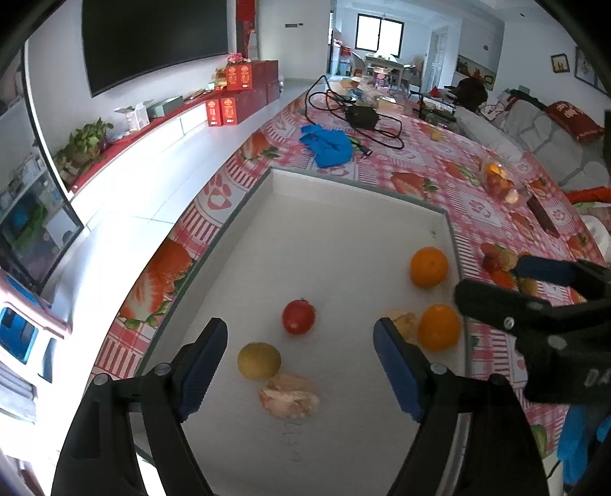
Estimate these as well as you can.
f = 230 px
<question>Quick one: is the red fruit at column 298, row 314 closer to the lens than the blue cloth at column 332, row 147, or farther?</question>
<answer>Closer</answer>
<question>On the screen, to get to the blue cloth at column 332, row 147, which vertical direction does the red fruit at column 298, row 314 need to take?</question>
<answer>Up</answer>
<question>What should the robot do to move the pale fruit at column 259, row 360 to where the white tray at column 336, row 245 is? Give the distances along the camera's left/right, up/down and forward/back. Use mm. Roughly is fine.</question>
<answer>Right: 59 mm, up: 74 mm, forward: 93 mm</answer>
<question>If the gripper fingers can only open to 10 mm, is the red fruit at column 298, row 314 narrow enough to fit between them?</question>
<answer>No</answer>
